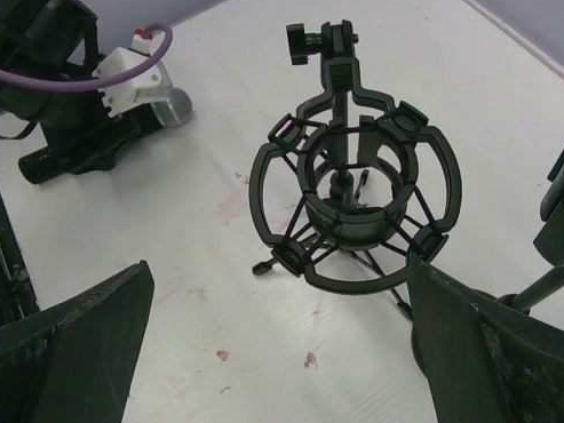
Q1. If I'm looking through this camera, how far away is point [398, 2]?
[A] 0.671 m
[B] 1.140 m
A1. [A] 0.671 m

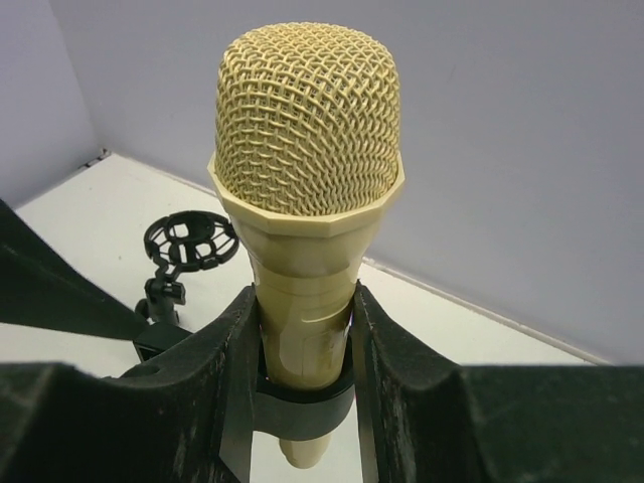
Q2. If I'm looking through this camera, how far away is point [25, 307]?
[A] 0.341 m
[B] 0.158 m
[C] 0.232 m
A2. [B] 0.158 m

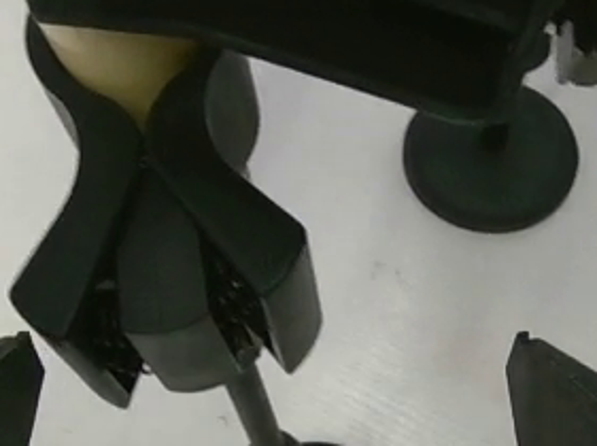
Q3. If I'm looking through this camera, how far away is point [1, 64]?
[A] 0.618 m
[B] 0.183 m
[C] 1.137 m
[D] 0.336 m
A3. [A] 0.618 m

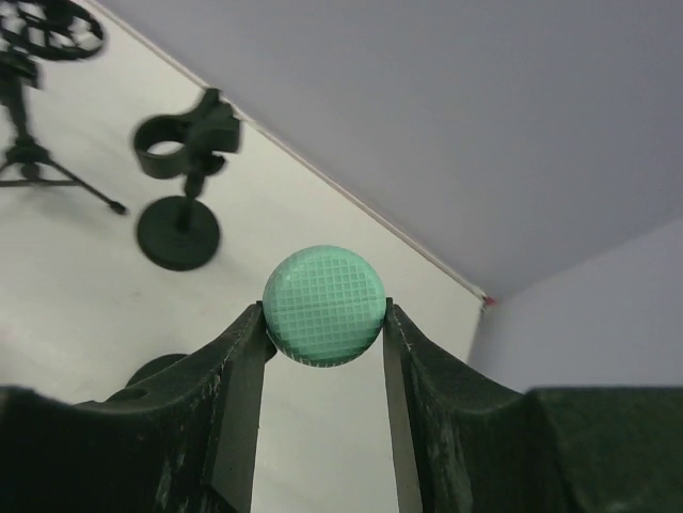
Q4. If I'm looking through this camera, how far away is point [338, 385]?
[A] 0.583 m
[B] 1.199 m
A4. [A] 0.583 m

